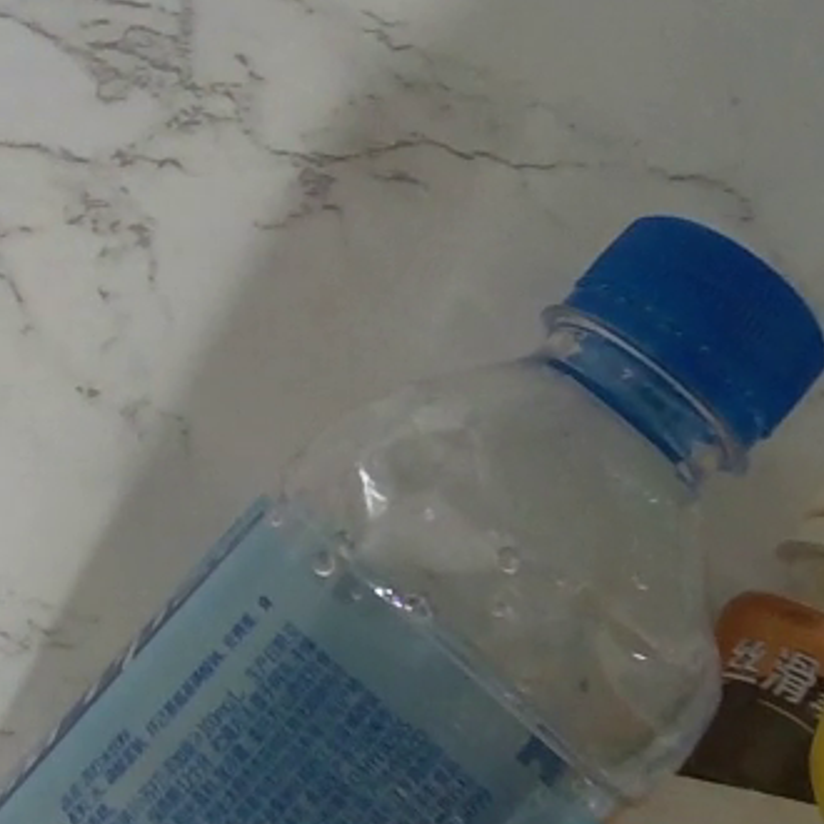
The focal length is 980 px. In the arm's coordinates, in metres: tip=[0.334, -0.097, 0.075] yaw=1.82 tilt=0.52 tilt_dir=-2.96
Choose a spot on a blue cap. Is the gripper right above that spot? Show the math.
Blue cap: pixel (700, 325)
Going straight down, the gripper lands at: (317, 689)
Gap right in the picture ≈ 0.048 m
Gap up in the picture ≈ 0.042 m
Picture right, in the arm's axes = (cos(yaw), sin(yaw)) = (cos(1.82), sin(1.82)) = (-0.247, 0.969)
Picture up, in the arm's axes = (-sin(yaw), cos(yaw)) = (-0.969, -0.247)
Move = gap right · picture right + gap up · picture up = 0.048 · (-0.247, 0.969) + 0.042 · (-0.969, -0.247) = (-0.053, 0.036) m
Goal = tip + move = (0.334, -0.097) + (-0.053, 0.036) = (0.281, -0.061) m
Distance to move = √((-0.053)² + 0.036²) = 0.064 m
Lined up (within 0.02 m)? 0.064 ≥ 0.02, so no
